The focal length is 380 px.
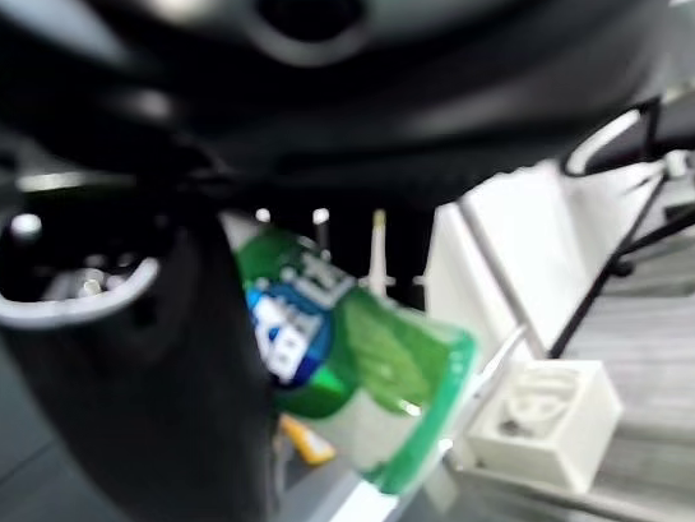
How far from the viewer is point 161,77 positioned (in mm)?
46

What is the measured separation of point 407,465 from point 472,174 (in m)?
0.07

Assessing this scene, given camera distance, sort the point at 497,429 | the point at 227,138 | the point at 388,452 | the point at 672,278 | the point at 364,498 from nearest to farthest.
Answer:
1. the point at 227,138
2. the point at 388,452
3. the point at 364,498
4. the point at 497,429
5. the point at 672,278

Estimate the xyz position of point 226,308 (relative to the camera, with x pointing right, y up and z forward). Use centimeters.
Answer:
(-2.1, -0.8, 6.7)

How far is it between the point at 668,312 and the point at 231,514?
1.28m

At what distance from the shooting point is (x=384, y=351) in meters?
0.09

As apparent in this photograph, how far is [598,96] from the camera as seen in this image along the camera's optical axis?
59mm

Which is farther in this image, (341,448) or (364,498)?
(364,498)

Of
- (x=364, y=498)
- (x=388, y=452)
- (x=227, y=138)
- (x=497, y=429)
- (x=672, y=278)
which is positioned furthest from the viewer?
(x=672, y=278)

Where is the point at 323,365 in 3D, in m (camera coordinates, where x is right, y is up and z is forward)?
(-0.006, -0.024, 0.088)

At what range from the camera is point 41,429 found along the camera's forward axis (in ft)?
1.39

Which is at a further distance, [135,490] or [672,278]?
[672,278]

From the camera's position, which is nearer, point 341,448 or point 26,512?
point 341,448

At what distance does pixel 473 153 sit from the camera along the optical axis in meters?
0.06

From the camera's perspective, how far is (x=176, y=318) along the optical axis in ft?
0.19

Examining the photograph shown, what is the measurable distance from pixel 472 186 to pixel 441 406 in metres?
0.05

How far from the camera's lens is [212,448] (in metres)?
0.07

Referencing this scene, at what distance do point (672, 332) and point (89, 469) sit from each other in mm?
1236

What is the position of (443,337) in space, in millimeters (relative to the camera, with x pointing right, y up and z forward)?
(25, -20, 98)

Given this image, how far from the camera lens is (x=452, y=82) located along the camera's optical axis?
0.05 metres

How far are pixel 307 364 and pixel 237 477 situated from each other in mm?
27

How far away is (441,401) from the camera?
8.6 centimetres

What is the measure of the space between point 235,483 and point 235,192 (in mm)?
55
